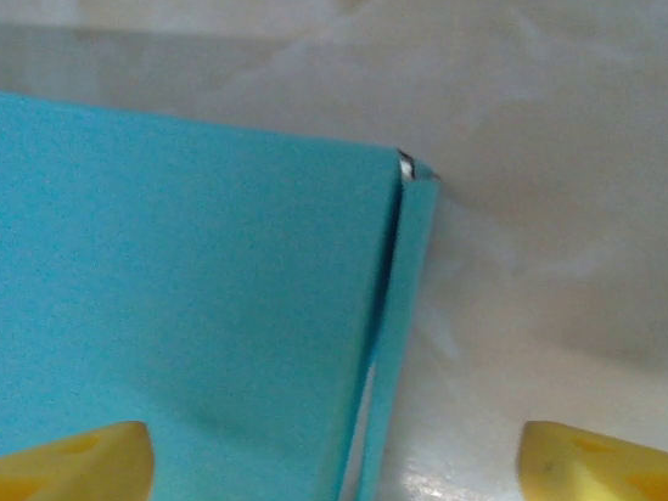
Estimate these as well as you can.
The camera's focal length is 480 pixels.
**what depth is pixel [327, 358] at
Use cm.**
9.2

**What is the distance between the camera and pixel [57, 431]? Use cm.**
11.8

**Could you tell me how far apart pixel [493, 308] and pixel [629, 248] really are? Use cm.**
3.2

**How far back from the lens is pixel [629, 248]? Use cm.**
10.5

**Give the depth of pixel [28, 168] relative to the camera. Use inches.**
4.9

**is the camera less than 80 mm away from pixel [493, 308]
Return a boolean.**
False

